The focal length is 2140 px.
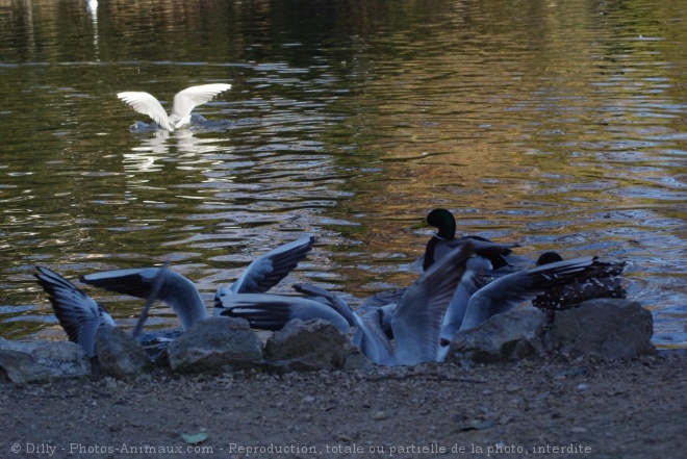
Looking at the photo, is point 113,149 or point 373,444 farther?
point 113,149

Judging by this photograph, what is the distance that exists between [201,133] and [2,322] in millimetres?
17832

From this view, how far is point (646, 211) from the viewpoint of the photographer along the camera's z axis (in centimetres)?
2117

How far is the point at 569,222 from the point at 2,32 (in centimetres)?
5146

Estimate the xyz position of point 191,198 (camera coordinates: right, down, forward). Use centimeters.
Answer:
(-173, -36, 2428)

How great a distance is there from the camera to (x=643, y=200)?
2206cm

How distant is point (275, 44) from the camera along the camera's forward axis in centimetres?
5602

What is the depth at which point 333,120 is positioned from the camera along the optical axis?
3317cm

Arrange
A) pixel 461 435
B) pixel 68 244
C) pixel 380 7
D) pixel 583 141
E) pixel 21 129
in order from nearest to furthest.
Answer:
pixel 461 435 → pixel 68 244 → pixel 583 141 → pixel 21 129 → pixel 380 7

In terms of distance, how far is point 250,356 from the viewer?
11.9 m

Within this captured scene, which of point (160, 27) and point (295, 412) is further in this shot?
point (160, 27)

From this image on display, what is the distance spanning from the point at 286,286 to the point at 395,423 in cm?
747

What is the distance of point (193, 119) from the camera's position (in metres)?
35.7

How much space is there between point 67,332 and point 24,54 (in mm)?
42646

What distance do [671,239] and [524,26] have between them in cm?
4080

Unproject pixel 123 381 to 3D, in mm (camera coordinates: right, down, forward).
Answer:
(-1216, 840, 11797)

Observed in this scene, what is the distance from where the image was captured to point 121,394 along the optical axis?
11396mm

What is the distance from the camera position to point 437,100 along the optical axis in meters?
36.0

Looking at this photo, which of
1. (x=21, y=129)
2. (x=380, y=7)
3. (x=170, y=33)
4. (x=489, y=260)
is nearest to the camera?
(x=489, y=260)

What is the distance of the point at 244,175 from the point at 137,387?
15.1 m

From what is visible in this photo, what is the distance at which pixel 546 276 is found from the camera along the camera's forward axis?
12729mm

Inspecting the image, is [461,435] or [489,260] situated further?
[489,260]

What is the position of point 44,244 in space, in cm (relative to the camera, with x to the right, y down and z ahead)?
(-289, 14, 2060)
